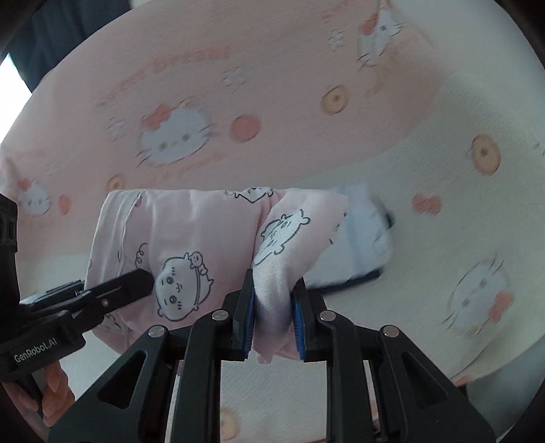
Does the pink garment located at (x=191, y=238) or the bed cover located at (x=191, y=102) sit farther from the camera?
The bed cover
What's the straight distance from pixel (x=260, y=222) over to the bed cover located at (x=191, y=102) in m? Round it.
0.43 m
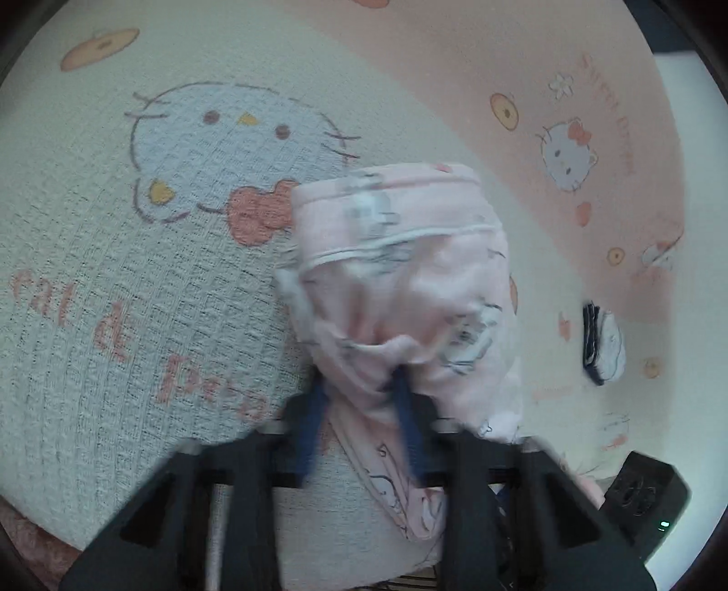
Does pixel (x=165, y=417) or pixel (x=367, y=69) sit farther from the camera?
Pixel (x=367, y=69)
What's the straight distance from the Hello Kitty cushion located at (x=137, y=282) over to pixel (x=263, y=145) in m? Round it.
0.10 m
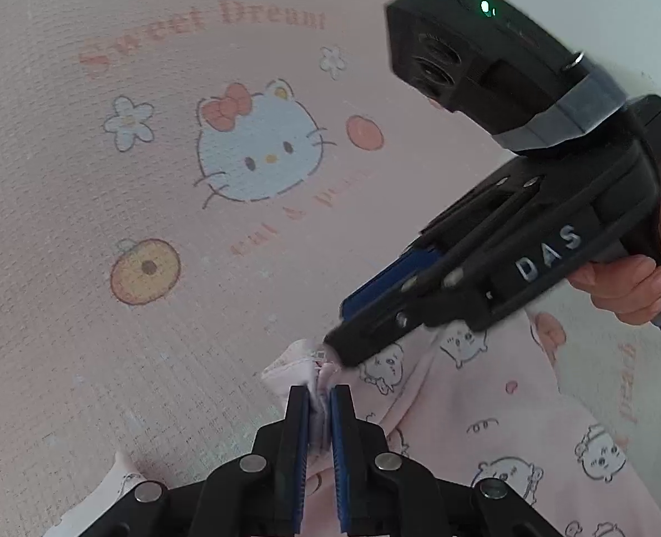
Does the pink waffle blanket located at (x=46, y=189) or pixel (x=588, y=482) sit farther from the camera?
The pink waffle blanket located at (x=46, y=189)
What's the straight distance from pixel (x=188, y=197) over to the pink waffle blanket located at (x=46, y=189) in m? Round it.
0.16 m
